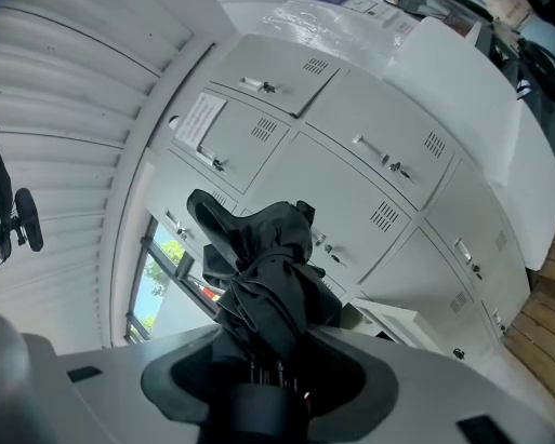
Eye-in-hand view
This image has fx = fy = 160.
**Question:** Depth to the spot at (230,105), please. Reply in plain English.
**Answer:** The depth of the spot at (230,105) is 538 millimeters.

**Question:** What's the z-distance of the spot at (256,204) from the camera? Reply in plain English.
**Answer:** The scene depth at the spot at (256,204) is 534 millimeters.

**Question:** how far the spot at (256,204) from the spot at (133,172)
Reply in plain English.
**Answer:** The spot at (256,204) and the spot at (133,172) sit about 1557 millimeters from each other.

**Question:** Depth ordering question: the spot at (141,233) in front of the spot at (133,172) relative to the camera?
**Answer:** No.

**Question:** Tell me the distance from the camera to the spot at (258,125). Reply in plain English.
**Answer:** Along the camera's viewing axis, the spot at (258,125) is 519 millimeters out.

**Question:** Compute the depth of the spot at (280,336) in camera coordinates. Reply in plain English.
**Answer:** The scene depth at the spot at (280,336) is 83 millimeters.

